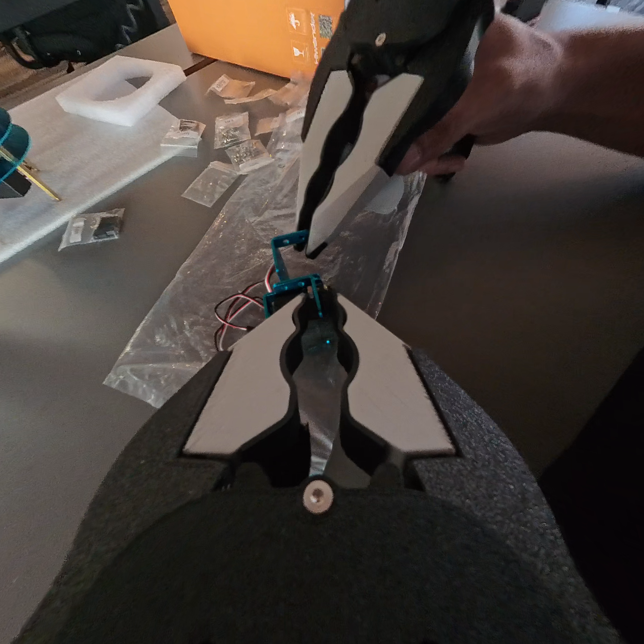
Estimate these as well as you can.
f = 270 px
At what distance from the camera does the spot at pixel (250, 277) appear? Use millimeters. The estimated depth of the spot at pixel (250, 277) from the camera is 228 mm.
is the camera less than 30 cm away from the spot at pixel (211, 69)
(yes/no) no
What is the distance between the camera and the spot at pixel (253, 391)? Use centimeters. The estimated depth of the spot at pixel (253, 391) from the camera is 7.9 cm.
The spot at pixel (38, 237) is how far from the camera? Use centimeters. In camera coordinates, the spot at pixel (38, 237) has a depth of 27.2 cm.
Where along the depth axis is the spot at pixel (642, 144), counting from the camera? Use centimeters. Relative to the camera, the spot at pixel (642, 144) sits at a depth of 20.3 cm.
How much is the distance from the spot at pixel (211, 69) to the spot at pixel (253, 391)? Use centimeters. The distance of the spot at pixel (211, 69) from the spot at pixel (253, 391) is about 50.3 cm.
